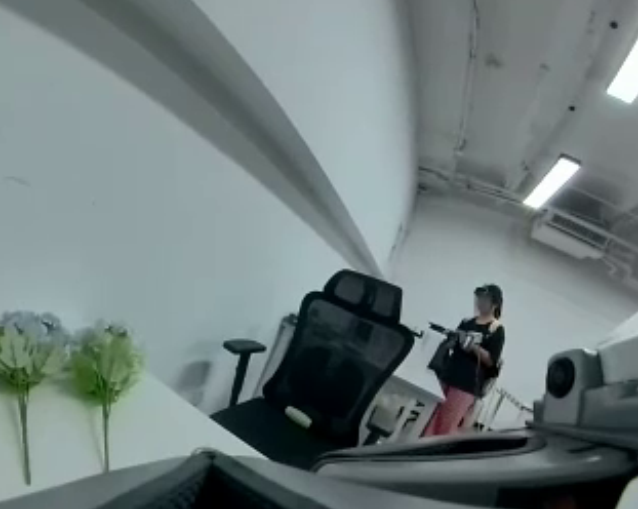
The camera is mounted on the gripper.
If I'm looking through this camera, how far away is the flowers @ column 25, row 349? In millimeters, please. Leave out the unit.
272

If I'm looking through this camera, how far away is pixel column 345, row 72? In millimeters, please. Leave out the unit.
1295

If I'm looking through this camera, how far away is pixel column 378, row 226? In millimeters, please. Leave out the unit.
2853

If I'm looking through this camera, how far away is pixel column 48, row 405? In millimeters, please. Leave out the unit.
265

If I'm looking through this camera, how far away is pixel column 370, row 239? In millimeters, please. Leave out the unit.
2642

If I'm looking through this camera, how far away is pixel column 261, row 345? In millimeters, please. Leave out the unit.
1186

